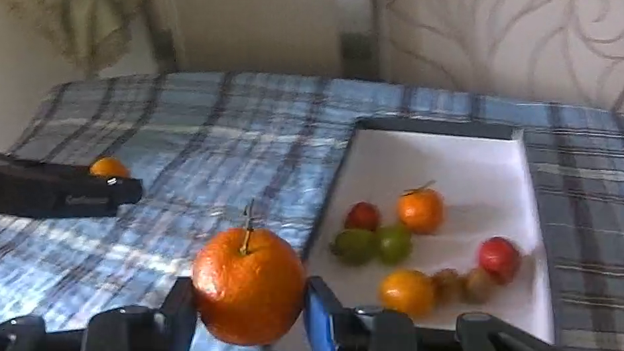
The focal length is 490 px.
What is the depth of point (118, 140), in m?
0.619
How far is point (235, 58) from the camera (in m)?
0.784
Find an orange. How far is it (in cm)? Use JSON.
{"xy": [405, 292], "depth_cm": 29.8}
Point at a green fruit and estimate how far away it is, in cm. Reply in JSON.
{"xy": [354, 247], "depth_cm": 35.6}
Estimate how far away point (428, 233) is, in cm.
37.6
